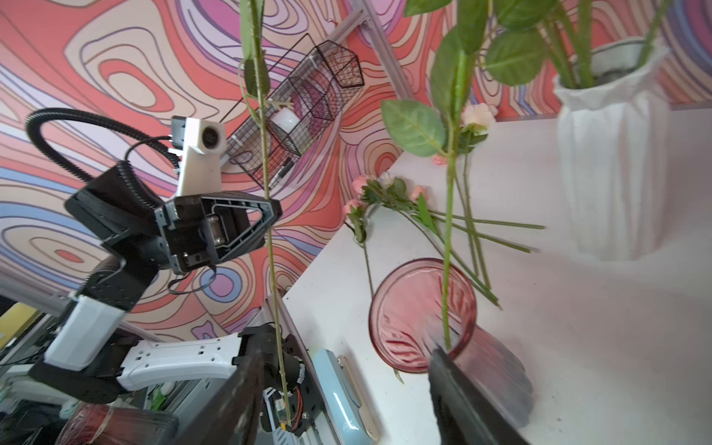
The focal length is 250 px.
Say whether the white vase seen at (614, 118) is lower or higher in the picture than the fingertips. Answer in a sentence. The white vase seen at (614, 118) is higher in the picture.
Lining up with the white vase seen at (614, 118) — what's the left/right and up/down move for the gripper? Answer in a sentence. To line the gripper up with the white vase, it should move 0.25 m to the right and 0.07 m up.
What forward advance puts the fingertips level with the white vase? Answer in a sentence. Along where the gripper points, the separation between its tips and the white vase is 0.17 m.
